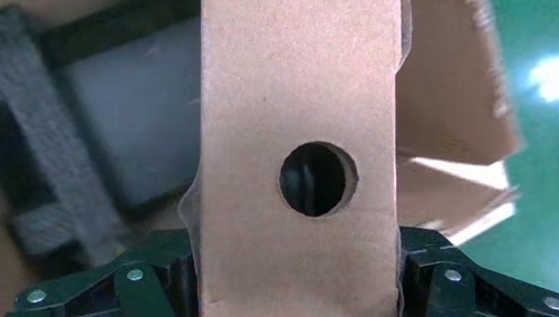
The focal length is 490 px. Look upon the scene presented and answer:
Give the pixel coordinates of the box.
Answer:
(299, 149)

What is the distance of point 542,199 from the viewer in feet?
2.070

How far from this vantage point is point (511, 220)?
24.49 inches

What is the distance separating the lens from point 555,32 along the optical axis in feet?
1.990

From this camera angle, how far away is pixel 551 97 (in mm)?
616
